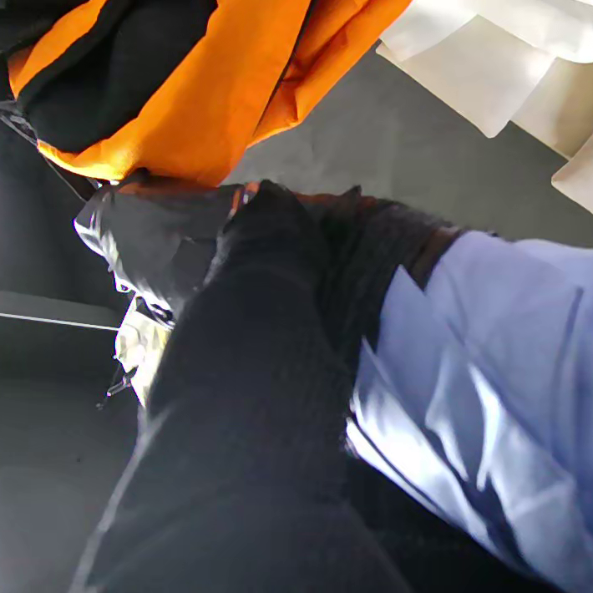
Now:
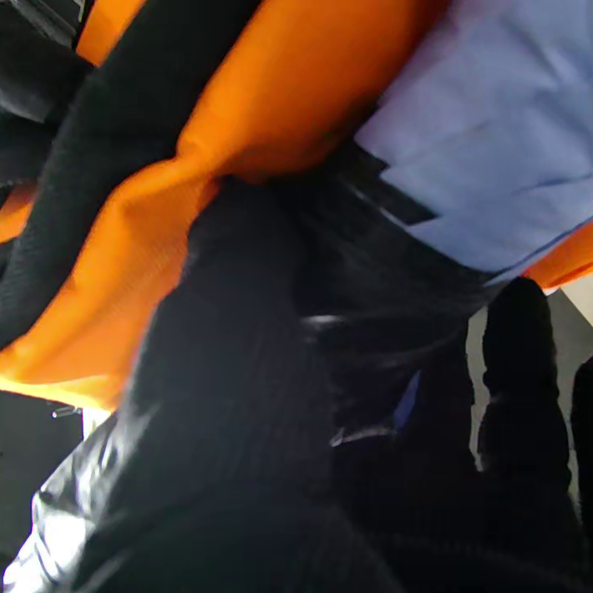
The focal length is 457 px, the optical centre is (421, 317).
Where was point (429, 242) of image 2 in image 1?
moved
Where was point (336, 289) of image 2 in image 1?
moved
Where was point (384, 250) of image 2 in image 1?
moved
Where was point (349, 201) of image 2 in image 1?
moved
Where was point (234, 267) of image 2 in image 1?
on the gripper
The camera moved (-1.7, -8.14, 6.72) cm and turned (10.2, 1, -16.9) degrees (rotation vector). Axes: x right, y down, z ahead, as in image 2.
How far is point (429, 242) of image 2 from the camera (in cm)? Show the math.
Match in image 1: it moved, so can't triangulate
Estimated depth ≈ 8.6 cm
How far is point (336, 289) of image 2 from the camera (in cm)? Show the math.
Match in image 1: it moved, so can't triangulate
Estimated depth ≈ 9.0 cm
